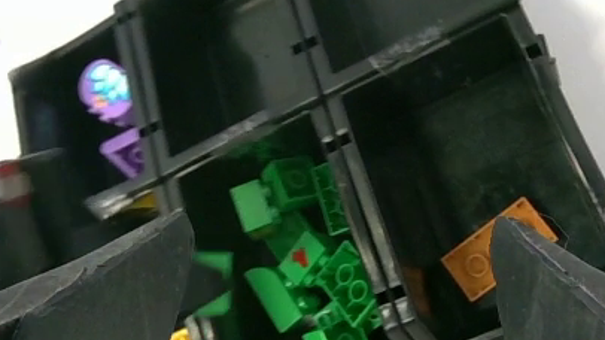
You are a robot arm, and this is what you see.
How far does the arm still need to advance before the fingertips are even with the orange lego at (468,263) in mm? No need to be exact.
95 millimeters
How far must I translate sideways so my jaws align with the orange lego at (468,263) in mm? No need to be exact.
Right by 70 millimeters
